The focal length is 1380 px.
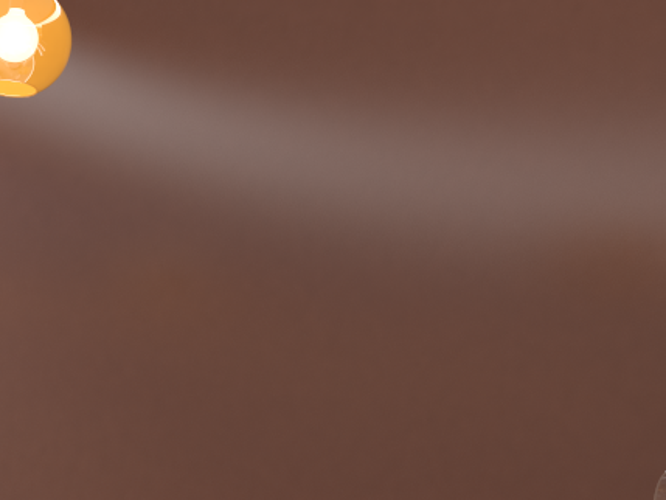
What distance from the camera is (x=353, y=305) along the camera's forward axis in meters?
4.50

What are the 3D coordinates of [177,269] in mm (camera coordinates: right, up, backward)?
(-558, -69, -4945)

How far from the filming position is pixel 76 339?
202 inches

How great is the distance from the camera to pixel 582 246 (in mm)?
4038

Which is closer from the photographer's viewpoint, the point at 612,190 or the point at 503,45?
the point at 612,190

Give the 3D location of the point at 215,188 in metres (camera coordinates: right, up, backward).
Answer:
(-0.42, 0.22, -4.93)

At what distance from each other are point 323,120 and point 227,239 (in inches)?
21.2

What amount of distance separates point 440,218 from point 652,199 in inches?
27.7

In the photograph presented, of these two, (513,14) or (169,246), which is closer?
(513,14)

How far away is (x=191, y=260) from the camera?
16.1 feet

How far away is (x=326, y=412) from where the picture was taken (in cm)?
448

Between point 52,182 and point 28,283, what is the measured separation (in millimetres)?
407

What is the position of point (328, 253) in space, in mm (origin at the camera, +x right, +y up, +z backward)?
(-18, -14, -4602)

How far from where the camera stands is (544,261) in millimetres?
4108

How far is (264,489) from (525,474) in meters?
0.96

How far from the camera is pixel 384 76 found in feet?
15.1

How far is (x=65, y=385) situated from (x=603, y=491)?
2149mm

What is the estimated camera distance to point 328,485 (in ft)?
14.5

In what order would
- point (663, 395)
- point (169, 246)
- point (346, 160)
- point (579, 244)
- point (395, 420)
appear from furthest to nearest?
point (169, 246), point (346, 160), point (395, 420), point (579, 244), point (663, 395)

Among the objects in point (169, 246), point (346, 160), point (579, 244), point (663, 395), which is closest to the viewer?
point (663, 395)

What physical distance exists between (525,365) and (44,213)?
2.15 metres

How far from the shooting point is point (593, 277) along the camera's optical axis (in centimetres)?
399

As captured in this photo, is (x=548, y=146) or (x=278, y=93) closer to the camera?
(x=548, y=146)
